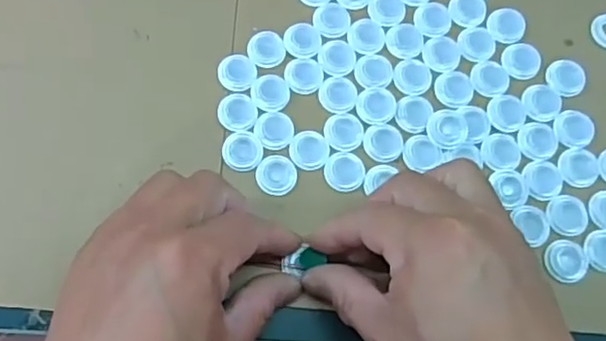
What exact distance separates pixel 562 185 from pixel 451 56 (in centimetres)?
9.7

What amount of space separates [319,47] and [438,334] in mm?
187

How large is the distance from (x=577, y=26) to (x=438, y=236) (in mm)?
214

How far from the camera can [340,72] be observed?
369mm

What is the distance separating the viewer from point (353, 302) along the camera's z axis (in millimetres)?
300

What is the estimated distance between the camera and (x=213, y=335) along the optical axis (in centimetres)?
26.5

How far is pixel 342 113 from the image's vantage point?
0.362 m

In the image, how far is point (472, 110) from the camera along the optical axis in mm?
370

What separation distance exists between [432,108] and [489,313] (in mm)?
150

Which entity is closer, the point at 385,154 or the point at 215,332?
the point at 215,332

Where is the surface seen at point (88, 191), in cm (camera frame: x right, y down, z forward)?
(-12.3, 1.2, 34.4)

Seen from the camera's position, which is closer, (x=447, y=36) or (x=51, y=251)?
(x=51, y=251)

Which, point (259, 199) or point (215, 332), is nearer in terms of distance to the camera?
point (215, 332)

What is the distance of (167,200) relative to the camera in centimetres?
28.9

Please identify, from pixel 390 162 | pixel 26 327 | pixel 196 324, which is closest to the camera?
pixel 196 324

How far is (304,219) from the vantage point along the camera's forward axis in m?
0.344

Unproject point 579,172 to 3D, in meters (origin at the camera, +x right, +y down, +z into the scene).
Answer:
(0.156, 0.001, 0.369)

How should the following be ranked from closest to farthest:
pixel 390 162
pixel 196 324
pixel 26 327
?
pixel 196 324, pixel 26 327, pixel 390 162

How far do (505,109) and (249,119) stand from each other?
0.494 ft

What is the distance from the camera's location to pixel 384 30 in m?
0.380

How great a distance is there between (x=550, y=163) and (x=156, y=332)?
0.796 ft

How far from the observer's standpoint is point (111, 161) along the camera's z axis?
0.352 m

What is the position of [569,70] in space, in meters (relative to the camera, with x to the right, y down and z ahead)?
(0.158, -0.060, 0.384)
